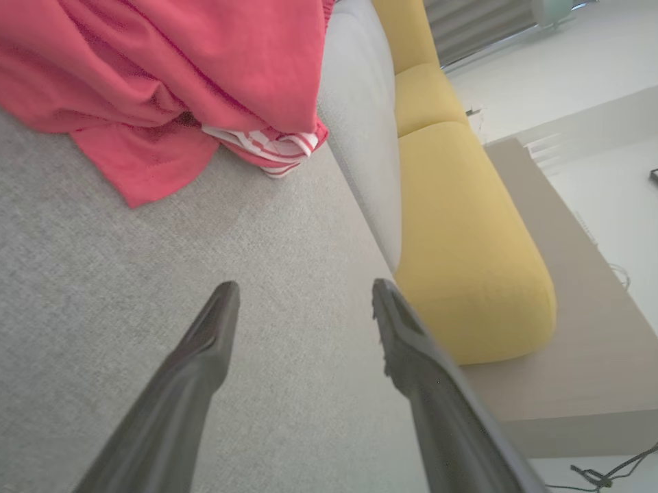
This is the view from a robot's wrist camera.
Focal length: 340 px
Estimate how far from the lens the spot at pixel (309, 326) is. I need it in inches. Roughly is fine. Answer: 10
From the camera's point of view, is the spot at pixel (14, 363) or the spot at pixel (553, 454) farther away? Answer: spot at pixel (553, 454)
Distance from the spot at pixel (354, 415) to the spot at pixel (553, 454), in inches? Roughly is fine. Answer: 38
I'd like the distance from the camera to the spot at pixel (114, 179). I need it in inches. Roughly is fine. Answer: 5
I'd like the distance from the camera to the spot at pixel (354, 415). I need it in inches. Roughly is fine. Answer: 11
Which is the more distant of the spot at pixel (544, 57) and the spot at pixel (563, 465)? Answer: spot at pixel (544, 57)
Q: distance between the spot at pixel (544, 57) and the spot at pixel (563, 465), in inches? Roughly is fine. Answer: 90
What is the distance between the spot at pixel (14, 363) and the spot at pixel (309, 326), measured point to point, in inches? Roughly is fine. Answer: 7
